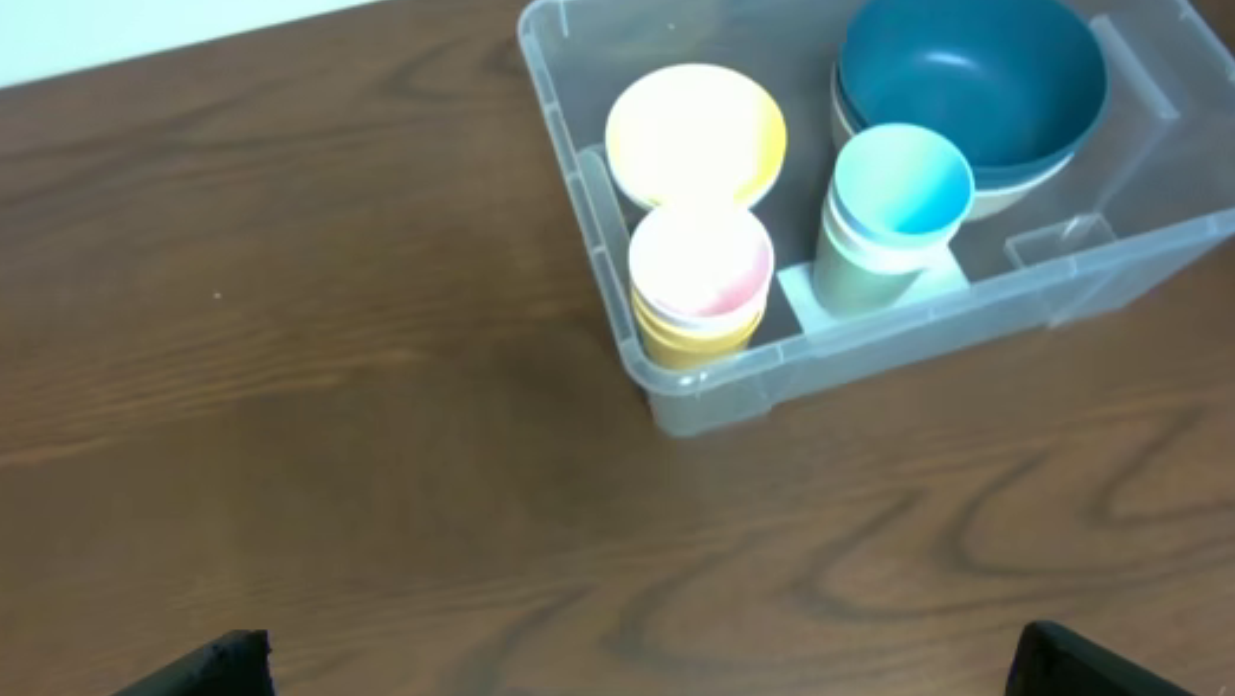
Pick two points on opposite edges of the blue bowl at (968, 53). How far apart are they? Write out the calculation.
True size ≈ 16.3 cm
Edge pixels: (859, 14), (1092, 130)
Size in the image = √((1092 - 859)² + (130 - 14)²) = 260 px
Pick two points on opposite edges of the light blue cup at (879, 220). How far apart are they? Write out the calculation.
True size ≈ 6.8 cm
Edge pixels: (826, 206), (950, 239)
Size in the image = √((950 - 826)² + (239 - 206)²) = 128 px
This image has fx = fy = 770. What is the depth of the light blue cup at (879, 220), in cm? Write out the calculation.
Distance from the camera = focal length · true size / size in the image = 770 · 6.8 / 128 = 40.9 cm
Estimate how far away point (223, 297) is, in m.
0.561
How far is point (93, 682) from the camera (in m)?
0.462
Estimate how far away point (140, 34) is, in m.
0.635
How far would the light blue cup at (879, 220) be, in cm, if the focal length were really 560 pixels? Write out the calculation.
Distance from the camera = focal length · true size / size in the image = 560 · 6.8 / 128 = 29.8 cm
